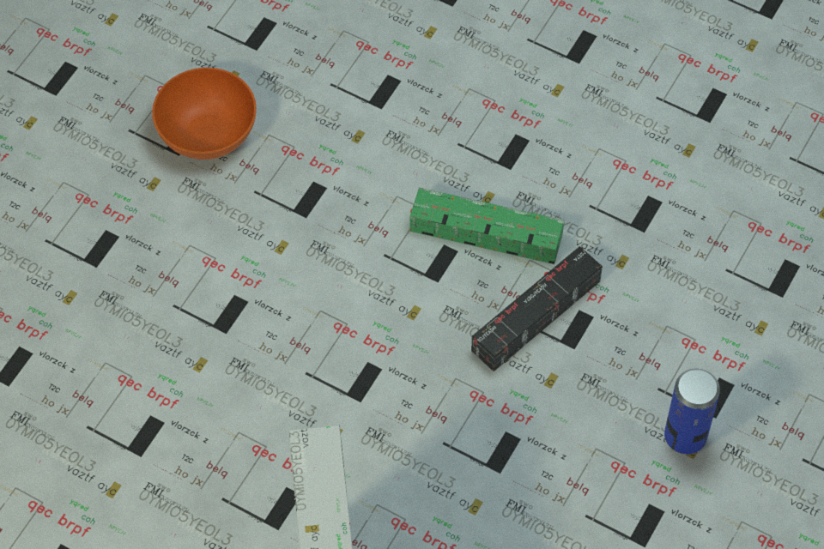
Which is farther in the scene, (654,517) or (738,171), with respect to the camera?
(738,171)

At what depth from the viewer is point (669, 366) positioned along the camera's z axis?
2.70 m

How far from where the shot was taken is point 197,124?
9.435 feet

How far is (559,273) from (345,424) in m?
0.33

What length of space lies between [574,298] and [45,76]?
0.79 metres

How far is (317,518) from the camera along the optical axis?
2257 millimetres

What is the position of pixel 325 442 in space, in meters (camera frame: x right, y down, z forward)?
(-0.092, 0.179, 2.301)

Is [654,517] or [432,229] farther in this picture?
[432,229]

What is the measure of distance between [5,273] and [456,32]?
0.70 m

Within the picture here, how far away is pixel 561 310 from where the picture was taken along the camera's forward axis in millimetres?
2723

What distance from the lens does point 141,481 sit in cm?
262.1

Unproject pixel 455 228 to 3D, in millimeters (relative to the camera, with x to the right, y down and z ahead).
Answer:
(56, -59, 2759)

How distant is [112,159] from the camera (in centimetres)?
285.4

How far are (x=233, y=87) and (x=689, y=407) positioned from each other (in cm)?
77.5

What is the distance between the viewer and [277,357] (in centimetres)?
270.5

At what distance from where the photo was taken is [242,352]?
270.9 cm
